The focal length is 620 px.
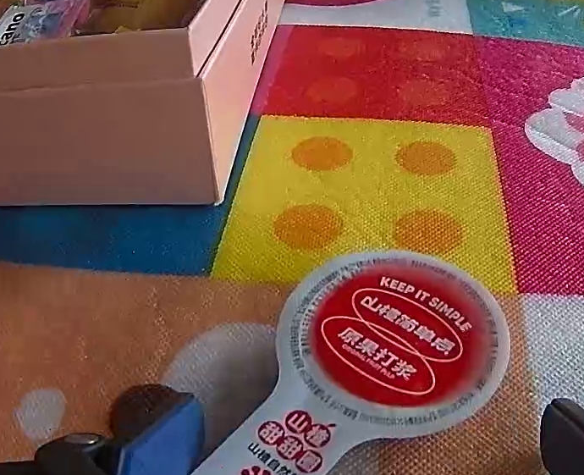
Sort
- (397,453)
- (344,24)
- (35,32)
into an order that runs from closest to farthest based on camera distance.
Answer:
(397,453)
(35,32)
(344,24)

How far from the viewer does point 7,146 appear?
21.9 cm

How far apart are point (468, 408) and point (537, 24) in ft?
0.910

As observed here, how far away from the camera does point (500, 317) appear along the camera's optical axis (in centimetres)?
16.2

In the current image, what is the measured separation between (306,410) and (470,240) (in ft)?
0.297

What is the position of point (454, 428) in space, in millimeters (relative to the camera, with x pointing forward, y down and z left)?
(157, 50, -42)

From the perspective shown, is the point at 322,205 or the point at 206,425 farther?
the point at 322,205

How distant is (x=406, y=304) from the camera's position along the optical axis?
0.551 feet

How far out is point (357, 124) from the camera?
0.263 m

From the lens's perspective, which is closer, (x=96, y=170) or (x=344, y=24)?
(x=96, y=170)

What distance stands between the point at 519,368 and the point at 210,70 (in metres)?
0.133

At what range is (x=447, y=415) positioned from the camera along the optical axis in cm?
14.3

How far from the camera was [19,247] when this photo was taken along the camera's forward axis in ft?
0.724

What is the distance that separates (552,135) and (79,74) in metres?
0.190

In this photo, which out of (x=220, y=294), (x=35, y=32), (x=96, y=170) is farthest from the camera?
(x=35, y=32)

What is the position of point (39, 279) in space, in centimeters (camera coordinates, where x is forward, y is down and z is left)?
(20.7, 1.4, 8.8)

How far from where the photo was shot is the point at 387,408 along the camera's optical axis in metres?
0.146

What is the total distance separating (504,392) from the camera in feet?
0.538

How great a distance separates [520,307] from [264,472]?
3.70 inches

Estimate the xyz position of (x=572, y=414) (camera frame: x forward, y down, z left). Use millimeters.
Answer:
(114, 36, -55)

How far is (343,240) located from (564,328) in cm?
7.8

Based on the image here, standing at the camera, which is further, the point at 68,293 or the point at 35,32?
the point at 35,32

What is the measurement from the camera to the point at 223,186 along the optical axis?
0.228 m
